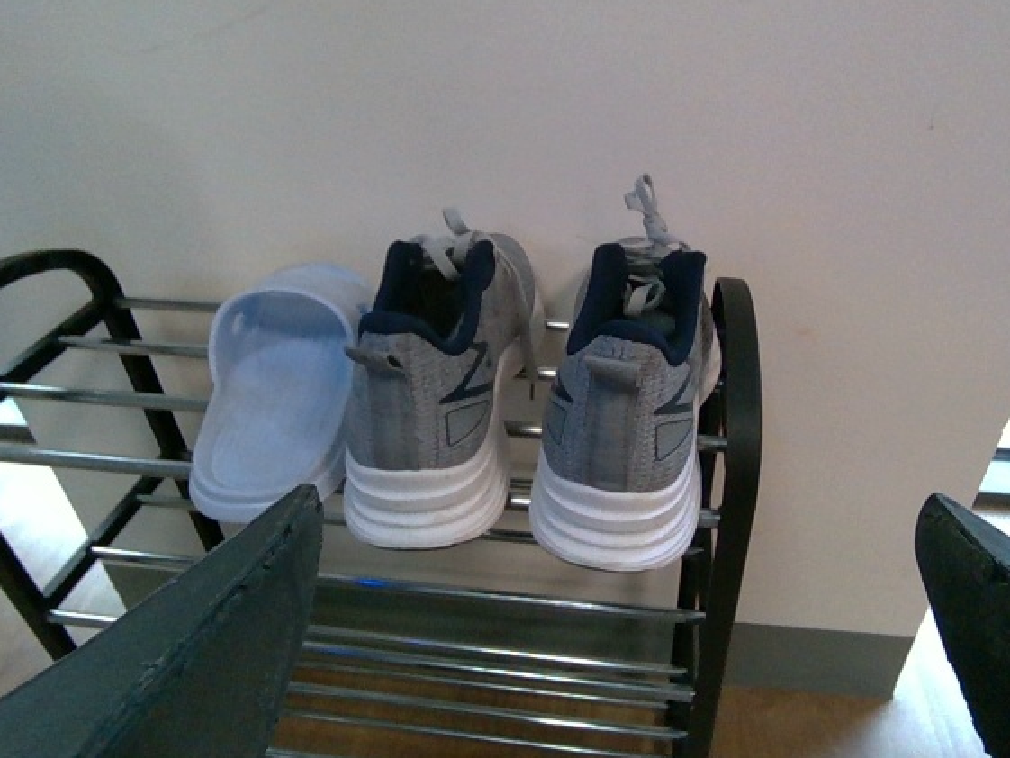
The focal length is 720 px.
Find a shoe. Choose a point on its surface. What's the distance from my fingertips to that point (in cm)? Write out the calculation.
Where the fingertips would meet: at (618, 511), depth ≈ 10.0 cm
Shoe: at (450, 328), depth ≈ 35.7 cm
Ahead = object depth - fingertip depth = 35.7 - 10.0 = 25.7 cm
Right of the fingertips ≈ -6.3 cm
Down from the fingertips ≈ -3.3 cm
Straight-line distance = √(ahead² + right² + down²) = √(25.7² + (-6.3)² + (-3.3)²) = 26.7 cm
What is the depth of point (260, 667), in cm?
8.2
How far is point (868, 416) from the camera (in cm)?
59.0
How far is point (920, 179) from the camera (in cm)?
49.8
